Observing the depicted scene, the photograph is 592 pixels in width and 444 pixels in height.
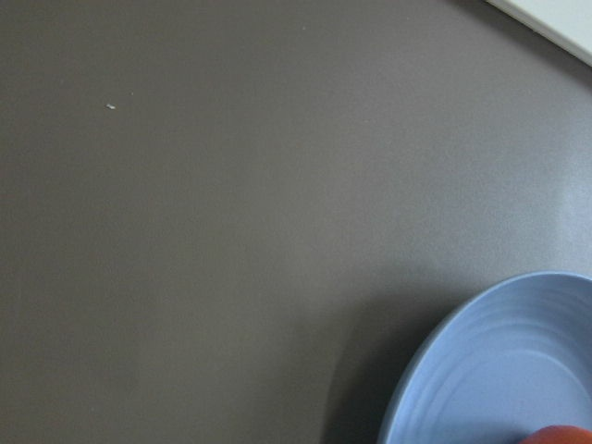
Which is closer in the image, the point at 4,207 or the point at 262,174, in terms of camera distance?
the point at 4,207

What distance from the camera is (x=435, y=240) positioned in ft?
0.799

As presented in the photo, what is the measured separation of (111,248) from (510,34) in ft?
0.906

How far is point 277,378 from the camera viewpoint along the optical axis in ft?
0.667

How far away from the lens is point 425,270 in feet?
0.783

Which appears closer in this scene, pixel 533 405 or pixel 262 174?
pixel 262 174

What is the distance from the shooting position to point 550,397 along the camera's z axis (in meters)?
0.253

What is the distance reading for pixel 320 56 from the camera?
23.3cm

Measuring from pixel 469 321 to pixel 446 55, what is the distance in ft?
0.520

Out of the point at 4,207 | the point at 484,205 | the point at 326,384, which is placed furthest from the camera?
the point at 484,205

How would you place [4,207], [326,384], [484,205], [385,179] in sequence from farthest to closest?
1. [484,205]
2. [385,179]
3. [326,384]
4. [4,207]

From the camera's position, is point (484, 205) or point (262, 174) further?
point (484, 205)

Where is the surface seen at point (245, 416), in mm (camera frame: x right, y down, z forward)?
(-23, 88, 196)

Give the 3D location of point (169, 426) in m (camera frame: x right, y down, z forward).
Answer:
(-0.054, 0.087, 0.185)

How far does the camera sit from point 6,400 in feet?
0.545

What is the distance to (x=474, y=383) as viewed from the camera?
0.767 feet

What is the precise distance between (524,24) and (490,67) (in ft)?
0.148

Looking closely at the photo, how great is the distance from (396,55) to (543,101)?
0.374ft

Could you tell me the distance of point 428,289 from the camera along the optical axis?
23.8 centimetres

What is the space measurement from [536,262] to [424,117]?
115mm

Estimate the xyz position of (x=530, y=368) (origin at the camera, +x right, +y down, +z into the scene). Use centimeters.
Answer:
(13.6, 8.4, 25.0)

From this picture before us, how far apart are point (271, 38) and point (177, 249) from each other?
0.119 meters

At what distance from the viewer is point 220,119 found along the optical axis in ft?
0.686
